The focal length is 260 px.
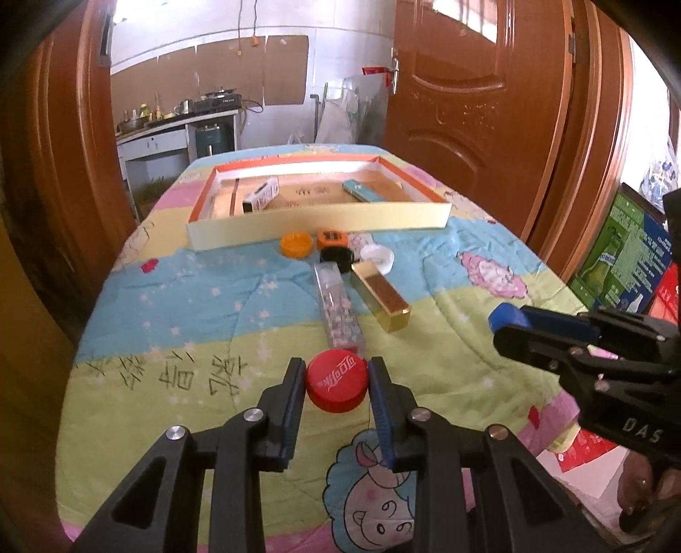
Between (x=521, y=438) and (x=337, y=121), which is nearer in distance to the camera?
(x=521, y=438)

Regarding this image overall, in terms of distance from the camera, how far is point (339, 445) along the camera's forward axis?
122 millimetres

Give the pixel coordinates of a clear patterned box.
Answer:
(338, 306)

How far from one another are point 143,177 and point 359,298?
211.5 cm

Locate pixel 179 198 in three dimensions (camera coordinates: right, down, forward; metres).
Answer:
(-0.253, -0.157, 0.339)

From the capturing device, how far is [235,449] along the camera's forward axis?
0.201ft

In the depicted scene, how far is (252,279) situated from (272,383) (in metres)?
0.098

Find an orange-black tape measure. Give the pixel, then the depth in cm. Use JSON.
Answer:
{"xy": [332, 238], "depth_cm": 24.1}

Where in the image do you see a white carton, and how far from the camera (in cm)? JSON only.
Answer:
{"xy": [261, 196], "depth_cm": 28.5}

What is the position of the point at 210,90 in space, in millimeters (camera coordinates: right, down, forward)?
(-988, -1611, 1363)

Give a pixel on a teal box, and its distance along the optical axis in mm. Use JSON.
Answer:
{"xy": [362, 191], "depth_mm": 330}

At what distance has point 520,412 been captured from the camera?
0.131 m

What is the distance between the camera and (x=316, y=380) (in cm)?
11.2

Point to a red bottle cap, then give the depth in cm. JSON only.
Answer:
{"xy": [336, 381], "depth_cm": 11.0}

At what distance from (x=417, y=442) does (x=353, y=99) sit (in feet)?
5.510

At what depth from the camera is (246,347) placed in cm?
16.2

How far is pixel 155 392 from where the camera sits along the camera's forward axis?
126mm

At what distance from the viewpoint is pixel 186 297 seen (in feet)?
0.616

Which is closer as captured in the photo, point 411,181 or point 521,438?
point 521,438

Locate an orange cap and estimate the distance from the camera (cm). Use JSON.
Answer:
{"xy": [294, 244], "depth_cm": 23.6}

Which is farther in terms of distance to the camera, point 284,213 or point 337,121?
point 337,121

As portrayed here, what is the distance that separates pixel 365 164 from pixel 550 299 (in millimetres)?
379

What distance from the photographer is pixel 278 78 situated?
4.839 feet
